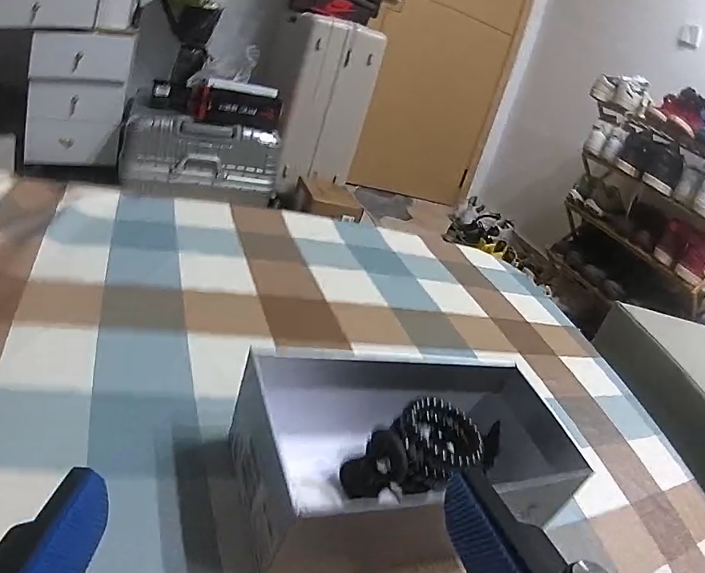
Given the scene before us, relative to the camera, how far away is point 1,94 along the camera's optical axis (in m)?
1.40

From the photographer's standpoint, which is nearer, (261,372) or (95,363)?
(261,372)

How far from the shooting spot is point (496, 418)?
1.042 ft

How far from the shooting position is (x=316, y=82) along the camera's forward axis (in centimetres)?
156.6

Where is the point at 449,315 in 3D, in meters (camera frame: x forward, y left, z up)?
(0.492, -0.098, -0.027)

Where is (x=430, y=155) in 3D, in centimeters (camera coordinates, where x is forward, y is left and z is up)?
(246.6, -41.2, 67.6)

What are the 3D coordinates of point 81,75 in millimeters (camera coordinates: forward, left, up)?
(1306, 827, 708)

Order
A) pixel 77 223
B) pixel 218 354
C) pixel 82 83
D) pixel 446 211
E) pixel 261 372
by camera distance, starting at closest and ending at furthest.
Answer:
pixel 261 372, pixel 218 354, pixel 77 223, pixel 82 83, pixel 446 211

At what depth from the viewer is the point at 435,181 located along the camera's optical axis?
2562 millimetres

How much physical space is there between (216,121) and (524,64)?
178.3cm

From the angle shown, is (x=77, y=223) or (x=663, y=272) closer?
(x=77, y=223)

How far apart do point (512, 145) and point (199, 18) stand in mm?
1642

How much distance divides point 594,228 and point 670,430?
152.0 centimetres

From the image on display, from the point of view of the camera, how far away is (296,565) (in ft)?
0.61

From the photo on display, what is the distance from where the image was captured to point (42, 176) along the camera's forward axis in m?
1.45

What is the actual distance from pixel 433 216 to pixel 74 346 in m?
2.21

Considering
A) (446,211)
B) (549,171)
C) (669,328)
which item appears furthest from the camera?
(446,211)

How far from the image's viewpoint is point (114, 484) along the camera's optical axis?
0.21 m

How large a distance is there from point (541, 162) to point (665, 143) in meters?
0.90

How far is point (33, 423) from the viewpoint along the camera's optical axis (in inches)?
8.61

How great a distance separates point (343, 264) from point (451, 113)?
2113 millimetres

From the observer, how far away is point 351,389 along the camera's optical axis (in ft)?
0.90

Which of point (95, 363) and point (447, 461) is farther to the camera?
point (95, 363)
